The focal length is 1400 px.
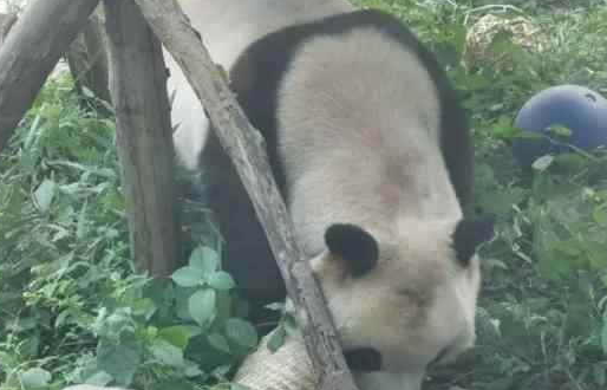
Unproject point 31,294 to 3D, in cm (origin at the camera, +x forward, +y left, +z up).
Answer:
(494, 96, -35)

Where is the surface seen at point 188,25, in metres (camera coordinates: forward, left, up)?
(4.79, 0.39, 0.58)

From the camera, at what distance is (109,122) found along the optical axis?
6.33 metres

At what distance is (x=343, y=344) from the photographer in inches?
186

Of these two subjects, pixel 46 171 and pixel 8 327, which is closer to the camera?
pixel 8 327

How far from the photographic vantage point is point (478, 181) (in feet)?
20.7

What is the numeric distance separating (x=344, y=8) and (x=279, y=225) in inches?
72.3

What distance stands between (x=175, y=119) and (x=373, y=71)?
3.75 feet

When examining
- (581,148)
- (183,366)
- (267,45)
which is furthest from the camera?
(581,148)

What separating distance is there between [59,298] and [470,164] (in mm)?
1768

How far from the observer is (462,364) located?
5.33 metres

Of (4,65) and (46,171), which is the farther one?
(46,171)

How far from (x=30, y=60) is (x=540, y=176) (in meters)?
2.47

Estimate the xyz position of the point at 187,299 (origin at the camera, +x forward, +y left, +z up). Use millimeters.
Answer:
(5051, 420, -378)

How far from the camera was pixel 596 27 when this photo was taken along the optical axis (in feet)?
26.1

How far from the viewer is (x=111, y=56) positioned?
5.07 metres

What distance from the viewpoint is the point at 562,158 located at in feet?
21.0

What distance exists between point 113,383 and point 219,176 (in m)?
1.15

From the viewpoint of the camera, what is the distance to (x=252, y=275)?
5.25 metres

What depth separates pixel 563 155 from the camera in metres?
6.41

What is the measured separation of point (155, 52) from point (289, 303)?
3.47 ft

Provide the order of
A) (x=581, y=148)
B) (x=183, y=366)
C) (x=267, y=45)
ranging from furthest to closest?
(x=581, y=148)
(x=267, y=45)
(x=183, y=366)

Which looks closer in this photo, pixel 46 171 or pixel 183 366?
pixel 183 366
